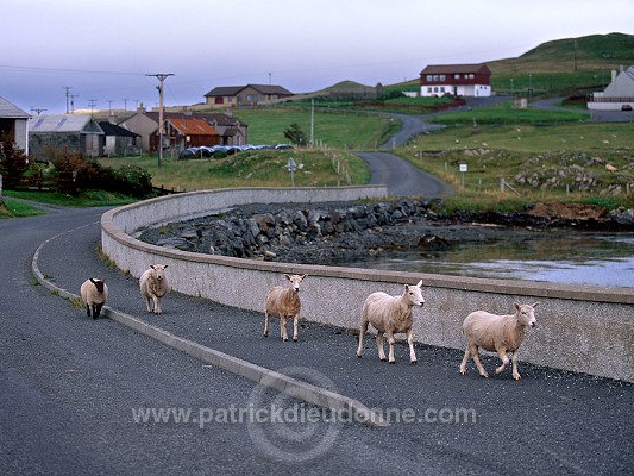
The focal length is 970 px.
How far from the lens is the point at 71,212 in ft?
182

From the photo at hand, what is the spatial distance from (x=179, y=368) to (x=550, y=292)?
539cm

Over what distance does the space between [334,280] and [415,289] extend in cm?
476

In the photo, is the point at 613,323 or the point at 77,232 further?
the point at 77,232

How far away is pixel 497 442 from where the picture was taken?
9668 mm

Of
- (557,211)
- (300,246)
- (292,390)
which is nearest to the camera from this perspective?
(292,390)

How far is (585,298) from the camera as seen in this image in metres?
13.1

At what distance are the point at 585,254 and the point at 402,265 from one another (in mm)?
11269

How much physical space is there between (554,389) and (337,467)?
434 centimetres

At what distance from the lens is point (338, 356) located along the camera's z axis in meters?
15.0

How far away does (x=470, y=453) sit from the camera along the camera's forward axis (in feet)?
30.3

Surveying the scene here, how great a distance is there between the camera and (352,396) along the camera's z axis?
37.9 feet

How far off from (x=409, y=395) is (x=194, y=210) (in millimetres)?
39596

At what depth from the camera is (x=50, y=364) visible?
47.7 feet

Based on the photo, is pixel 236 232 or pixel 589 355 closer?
pixel 589 355

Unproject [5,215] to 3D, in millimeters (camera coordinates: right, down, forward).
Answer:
(-16288, -1150, 50708)

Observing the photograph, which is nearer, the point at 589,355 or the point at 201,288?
the point at 589,355

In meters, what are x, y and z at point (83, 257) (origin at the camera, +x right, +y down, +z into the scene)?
(-8.05, 0.68, 33.51)

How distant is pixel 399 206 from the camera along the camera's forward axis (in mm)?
68063

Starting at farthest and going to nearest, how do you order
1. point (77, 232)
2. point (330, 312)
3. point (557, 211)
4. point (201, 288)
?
point (557, 211) > point (77, 232) > point (201, 288) > point (330, 312)

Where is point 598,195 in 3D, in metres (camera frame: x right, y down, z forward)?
(20.69, -3.10, 71.66)

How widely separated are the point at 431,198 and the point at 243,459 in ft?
208

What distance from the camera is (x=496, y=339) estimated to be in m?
12.7
